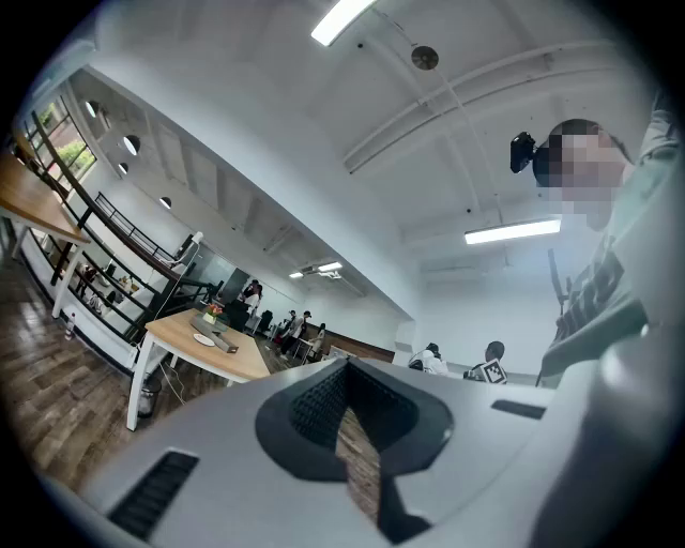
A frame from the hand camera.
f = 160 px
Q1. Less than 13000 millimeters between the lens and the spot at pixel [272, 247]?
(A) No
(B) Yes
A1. (B)

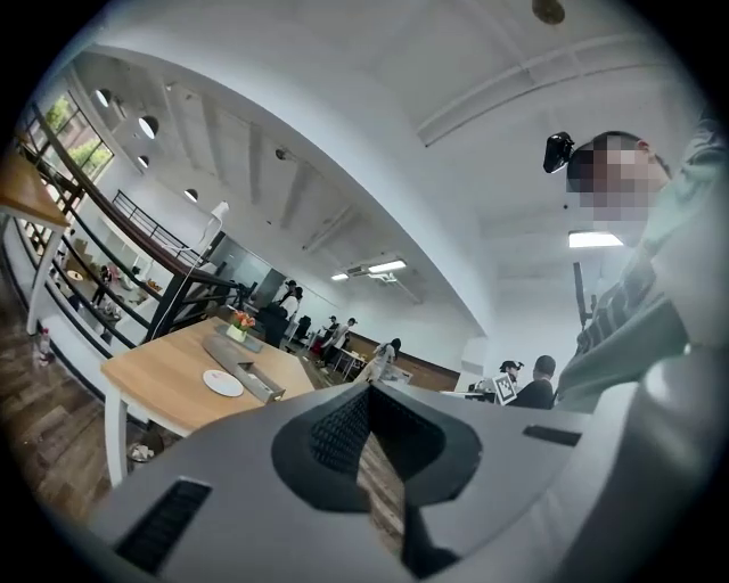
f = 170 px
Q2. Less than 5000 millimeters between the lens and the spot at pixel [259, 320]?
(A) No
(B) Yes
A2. (B)

